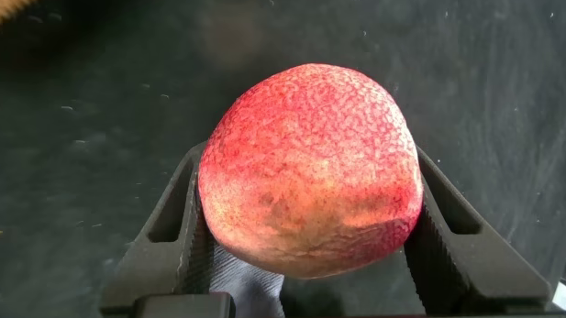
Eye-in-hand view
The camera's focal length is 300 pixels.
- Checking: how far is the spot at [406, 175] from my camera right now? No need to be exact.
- 8 centimetres
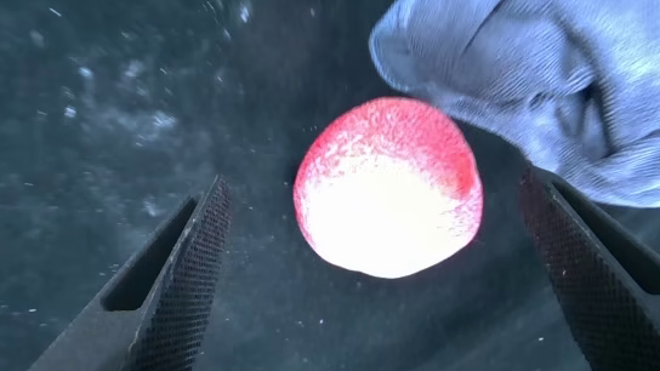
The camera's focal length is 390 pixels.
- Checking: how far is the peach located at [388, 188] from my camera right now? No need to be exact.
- 12 centimetres
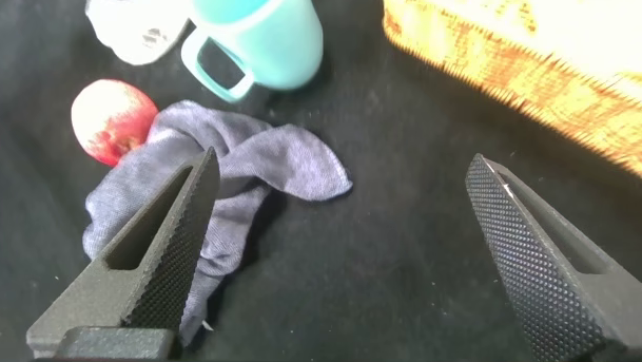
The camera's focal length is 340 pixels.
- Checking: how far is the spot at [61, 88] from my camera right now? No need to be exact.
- 38 centimetres
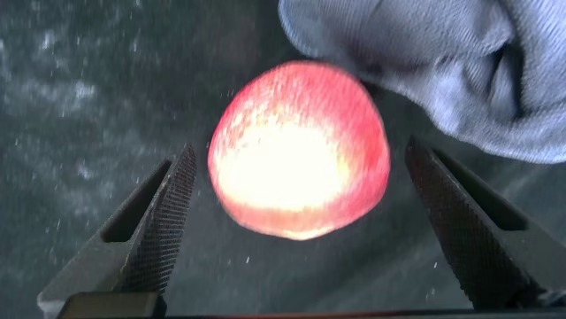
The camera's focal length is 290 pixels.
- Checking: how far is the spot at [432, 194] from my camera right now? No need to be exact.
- 10 centimetres
